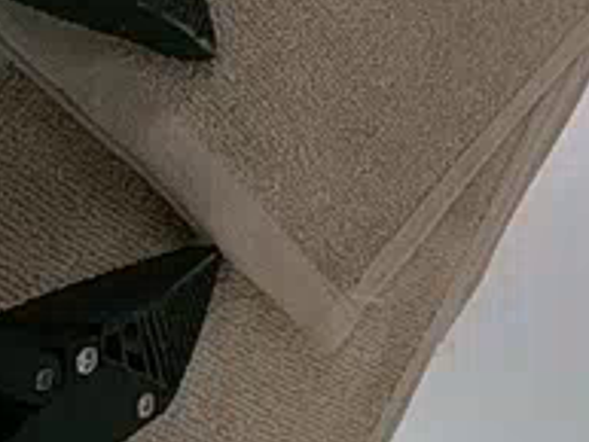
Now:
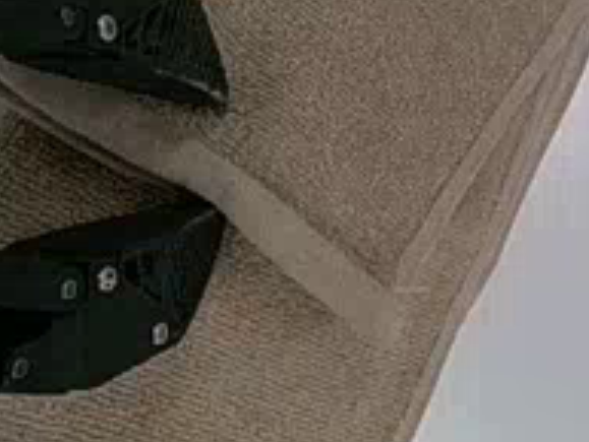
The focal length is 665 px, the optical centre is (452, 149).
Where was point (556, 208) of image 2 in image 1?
[581, 240]
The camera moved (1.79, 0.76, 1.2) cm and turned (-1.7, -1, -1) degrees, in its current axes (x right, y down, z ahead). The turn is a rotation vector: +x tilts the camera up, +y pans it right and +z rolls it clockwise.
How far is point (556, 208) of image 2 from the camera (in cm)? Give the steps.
In image 1: (581, 240)
Lens distortion: small
Corrected for the turn = (581, 240) rotated by (1.7, 1, 1) degrees = (591, 223)
Parallax in x = 591 - 556 = 35 px
Pixels from centre = 591 - 452 = 139 px
Depth = (focal length * move right - pixels from centre * move ahead) / parallax = (665 * 1.79 - 139 * 1.2) / 35 = (1190.35 - 166.8) / 35 = 1023.55 / 35 = 29.2 cm
